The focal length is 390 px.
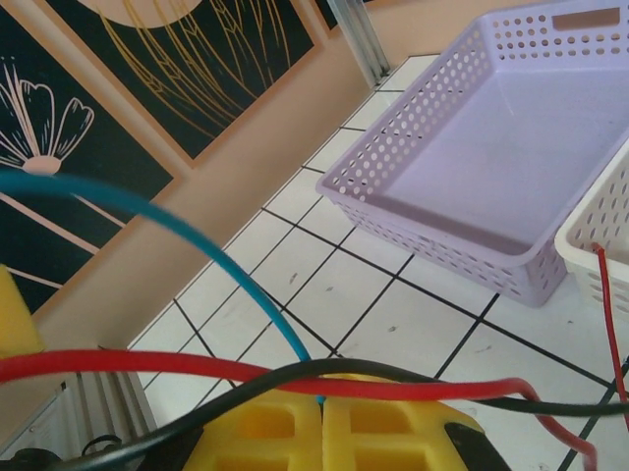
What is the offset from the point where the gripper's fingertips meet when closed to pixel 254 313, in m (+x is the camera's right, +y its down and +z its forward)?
(-0.077, 0.058, 0.393)

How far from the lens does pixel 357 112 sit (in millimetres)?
687

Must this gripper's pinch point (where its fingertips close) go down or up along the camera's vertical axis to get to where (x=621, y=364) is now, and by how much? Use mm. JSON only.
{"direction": "down", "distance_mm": 50}

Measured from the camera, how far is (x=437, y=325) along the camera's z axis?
13.71 inches

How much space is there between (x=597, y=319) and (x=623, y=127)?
0.21m

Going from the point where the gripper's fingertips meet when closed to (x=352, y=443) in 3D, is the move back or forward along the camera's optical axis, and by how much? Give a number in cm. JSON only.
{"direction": "back", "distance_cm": 3.5}

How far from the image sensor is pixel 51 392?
24.10 inches

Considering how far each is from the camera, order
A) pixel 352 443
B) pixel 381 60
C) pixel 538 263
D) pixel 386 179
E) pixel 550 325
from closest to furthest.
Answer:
1. pixel 352 443
2. pixel 538 263
3. pixel 550 325
4. pixel 386 179
5. pixel 381 60

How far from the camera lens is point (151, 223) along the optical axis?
62.5cm

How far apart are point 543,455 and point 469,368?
0.244ft

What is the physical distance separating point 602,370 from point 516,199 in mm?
179

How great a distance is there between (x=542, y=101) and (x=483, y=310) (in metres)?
0.28

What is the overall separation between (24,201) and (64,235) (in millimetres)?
67

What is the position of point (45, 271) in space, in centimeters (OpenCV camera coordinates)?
(-39.0, 4.6, 55.9)

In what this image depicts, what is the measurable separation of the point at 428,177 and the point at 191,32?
416mm

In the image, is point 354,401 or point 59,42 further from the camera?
point 59,42

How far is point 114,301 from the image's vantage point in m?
0.62

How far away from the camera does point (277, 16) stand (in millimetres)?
650

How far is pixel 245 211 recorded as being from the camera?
27.84 inches

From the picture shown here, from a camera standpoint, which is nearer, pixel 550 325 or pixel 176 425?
pixel 176 425

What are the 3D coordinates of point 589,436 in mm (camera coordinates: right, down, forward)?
(175, 125, 245)

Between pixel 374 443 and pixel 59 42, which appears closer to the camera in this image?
pixel 374 443

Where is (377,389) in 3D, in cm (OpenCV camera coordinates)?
(1.2, 2.7, 7.1)

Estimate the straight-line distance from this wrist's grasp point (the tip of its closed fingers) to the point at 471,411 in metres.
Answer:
0.25

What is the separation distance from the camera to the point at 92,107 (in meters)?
0.54

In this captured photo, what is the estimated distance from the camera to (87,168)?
1.818 ft

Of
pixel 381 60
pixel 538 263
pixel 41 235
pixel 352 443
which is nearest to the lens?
pixel 352 443
